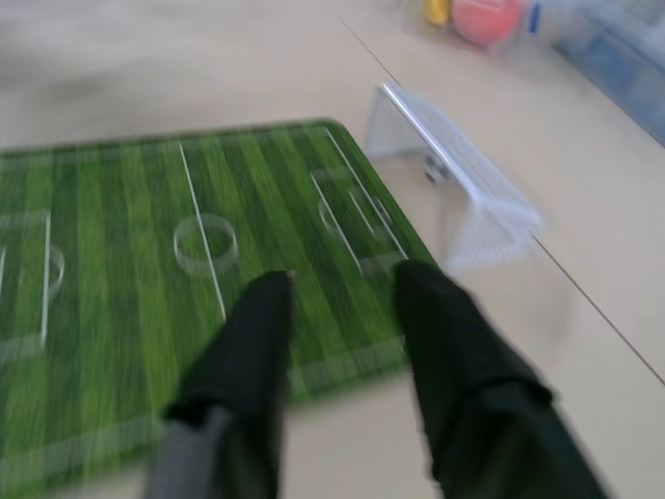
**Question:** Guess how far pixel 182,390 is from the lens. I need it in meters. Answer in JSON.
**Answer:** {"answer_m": 0.061}

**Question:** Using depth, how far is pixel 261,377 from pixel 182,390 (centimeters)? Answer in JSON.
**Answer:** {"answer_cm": 1.2}

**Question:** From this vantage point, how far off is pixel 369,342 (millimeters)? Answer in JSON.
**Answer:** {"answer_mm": 204}

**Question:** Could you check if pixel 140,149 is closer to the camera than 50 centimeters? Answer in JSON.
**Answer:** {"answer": true}

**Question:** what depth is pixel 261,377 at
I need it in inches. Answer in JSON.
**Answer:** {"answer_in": 2.4}

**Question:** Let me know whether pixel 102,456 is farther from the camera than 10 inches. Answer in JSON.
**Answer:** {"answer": false}

